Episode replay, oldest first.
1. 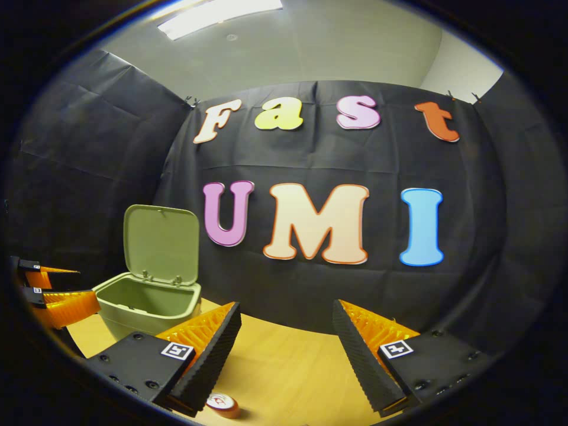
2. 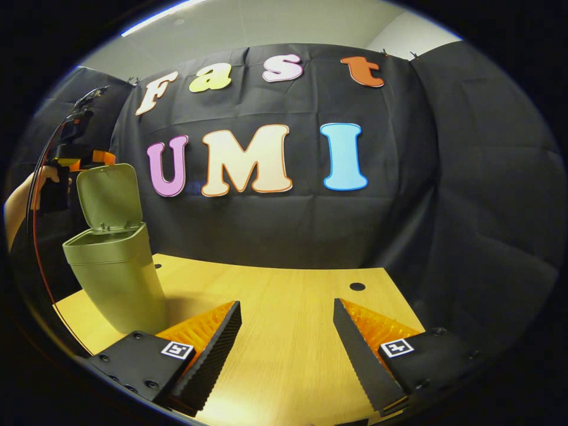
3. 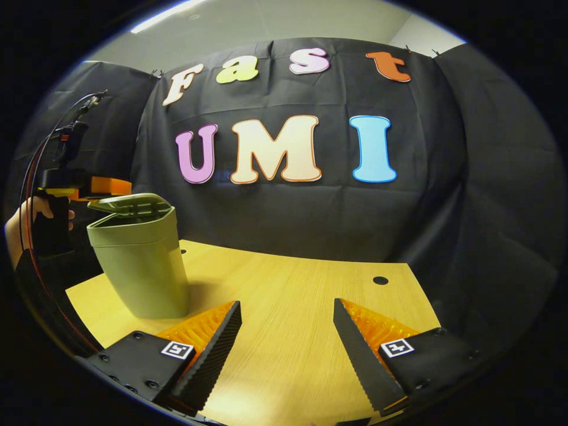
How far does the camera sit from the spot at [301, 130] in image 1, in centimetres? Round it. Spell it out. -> eighty-four centimetres
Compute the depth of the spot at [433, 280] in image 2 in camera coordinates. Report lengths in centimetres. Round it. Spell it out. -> sixty-nine centimetres
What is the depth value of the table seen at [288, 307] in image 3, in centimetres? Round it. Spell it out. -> fifty centimetres
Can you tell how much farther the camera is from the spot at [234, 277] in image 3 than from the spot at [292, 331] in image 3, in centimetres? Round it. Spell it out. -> twenty-seven centimetres
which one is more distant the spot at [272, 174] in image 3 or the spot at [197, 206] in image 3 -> the spot at [197, 206] in image 3
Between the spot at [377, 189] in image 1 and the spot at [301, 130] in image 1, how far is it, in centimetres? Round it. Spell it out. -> forty-eight centimetres
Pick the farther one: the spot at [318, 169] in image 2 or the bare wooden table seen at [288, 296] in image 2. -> the spot at [318, 169] in image 2
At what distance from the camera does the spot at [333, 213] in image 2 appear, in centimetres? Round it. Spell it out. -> seventy-seven centimetres
